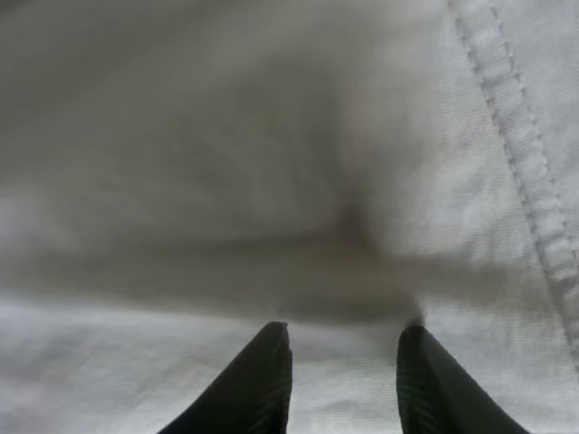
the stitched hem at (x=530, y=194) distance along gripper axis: 0.009 m
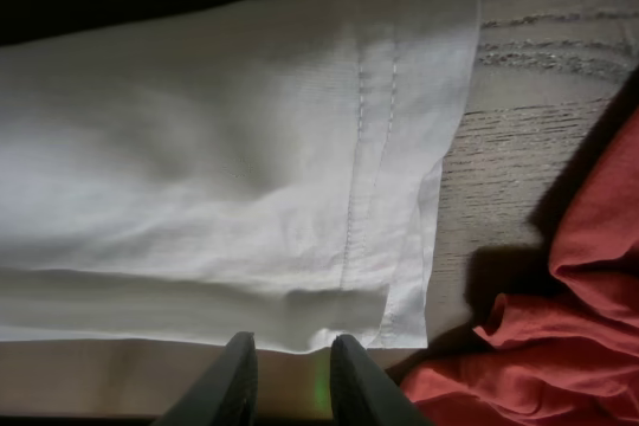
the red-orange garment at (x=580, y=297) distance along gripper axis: 0.041 m
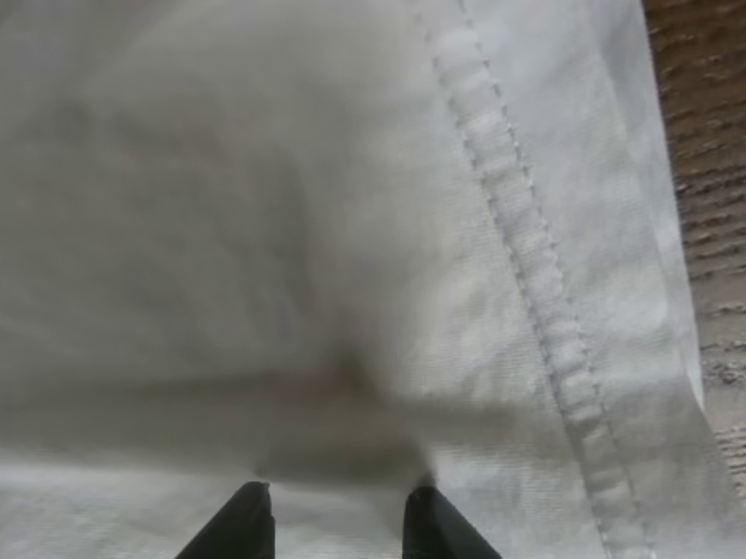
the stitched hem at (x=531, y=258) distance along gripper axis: 0.010 m
